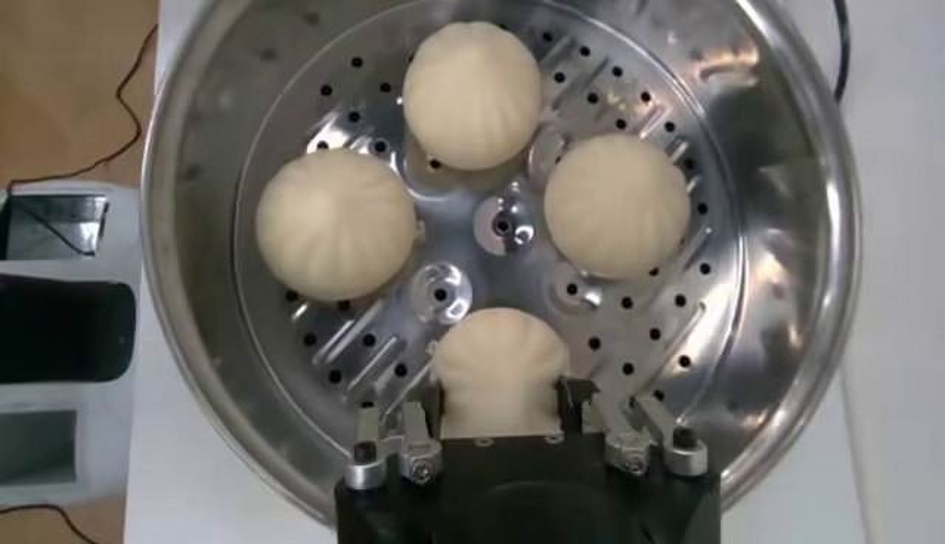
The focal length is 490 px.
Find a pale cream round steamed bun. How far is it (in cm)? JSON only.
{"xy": [335, 219], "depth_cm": 21.9}
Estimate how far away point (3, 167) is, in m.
1.10
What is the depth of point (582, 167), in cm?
23.4
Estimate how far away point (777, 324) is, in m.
0.23
